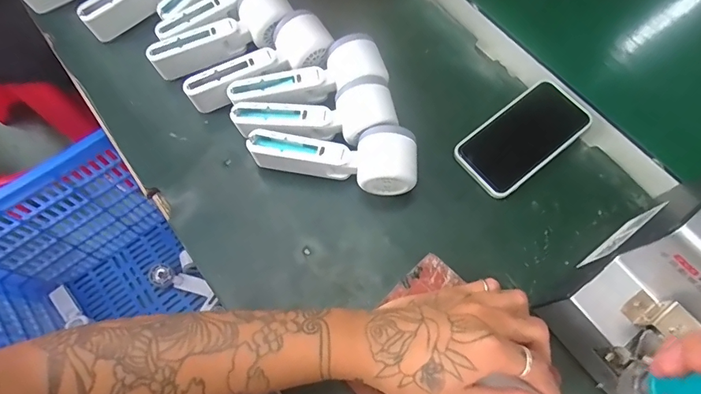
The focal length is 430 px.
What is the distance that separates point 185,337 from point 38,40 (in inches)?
23.69

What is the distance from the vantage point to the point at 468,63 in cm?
50.6

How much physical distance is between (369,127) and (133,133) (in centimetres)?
27.2

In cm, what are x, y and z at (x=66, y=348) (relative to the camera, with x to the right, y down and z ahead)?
(-19.7, 10.5, 29.9)

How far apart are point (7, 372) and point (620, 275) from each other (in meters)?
0.439

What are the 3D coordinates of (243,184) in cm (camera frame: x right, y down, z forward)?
(-11.2, -1.4, 44.8)

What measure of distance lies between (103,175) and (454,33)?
31.45 inches

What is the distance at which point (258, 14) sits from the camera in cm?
47.2

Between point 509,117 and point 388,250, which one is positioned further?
point 509,117

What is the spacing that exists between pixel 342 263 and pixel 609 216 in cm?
27.5

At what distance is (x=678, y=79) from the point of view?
109.0 cm

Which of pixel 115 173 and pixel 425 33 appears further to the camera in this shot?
pixel 115 173

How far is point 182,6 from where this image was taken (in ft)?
1.606

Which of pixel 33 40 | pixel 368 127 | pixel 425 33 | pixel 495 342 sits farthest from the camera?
pixel 33 40

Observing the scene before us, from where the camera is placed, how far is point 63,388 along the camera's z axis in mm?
286

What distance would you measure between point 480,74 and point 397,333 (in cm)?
33.1

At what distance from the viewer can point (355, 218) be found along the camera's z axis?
17.37 inches

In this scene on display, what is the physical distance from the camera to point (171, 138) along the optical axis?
18.39 inches

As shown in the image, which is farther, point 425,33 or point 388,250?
point 425,33

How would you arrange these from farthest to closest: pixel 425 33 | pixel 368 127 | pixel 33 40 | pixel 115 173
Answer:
pixel 115 173 → pixel 33 40 → pixel 425 33 → pixel 368 127

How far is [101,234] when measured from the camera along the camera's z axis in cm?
107.3

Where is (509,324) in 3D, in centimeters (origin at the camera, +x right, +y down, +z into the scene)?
(11.5, 9.2, 30.9)

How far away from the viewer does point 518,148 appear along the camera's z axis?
456mm
